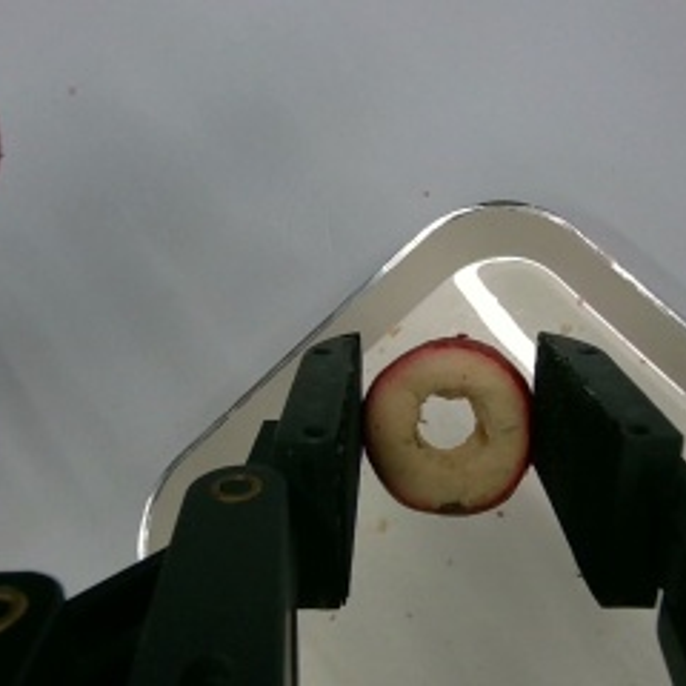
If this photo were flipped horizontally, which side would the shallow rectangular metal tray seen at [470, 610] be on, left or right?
left
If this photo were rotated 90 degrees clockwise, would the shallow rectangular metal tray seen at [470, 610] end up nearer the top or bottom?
bottom
